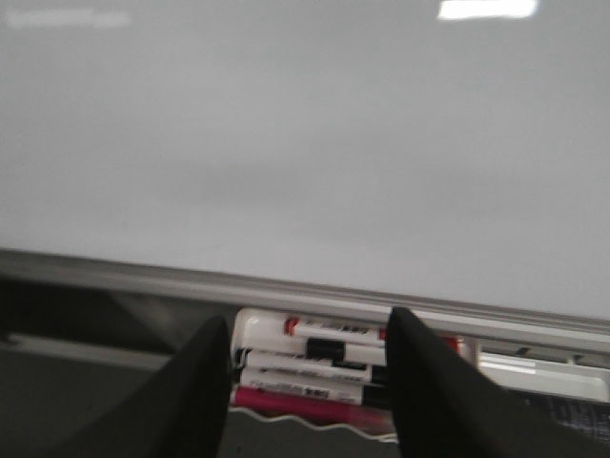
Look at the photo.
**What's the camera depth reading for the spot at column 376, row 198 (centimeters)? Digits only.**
22.6

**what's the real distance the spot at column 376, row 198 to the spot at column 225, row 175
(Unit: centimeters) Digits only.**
7.6

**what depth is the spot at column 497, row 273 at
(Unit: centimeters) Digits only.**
23.2

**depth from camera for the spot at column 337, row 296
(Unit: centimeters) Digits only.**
25.9

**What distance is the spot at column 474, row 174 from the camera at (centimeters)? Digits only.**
21.1

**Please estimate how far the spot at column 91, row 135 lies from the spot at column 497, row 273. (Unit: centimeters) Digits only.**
21.6

